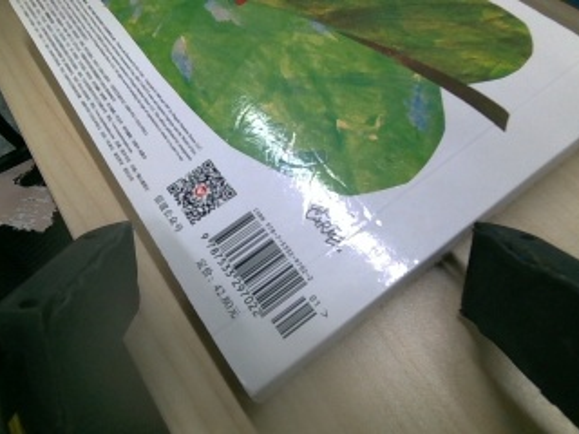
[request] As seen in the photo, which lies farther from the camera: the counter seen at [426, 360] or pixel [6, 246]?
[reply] pixel [6, 246]
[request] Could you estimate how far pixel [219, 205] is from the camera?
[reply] 9.6 cm
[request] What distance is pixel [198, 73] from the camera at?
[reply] 12.1 cm
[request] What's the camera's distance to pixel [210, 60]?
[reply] 12.3 cm
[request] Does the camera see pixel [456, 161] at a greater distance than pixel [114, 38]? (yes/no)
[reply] no
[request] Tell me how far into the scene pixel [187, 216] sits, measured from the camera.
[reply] 9.7 cm
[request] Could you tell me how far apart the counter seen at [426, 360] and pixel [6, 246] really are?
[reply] 20.4 cm
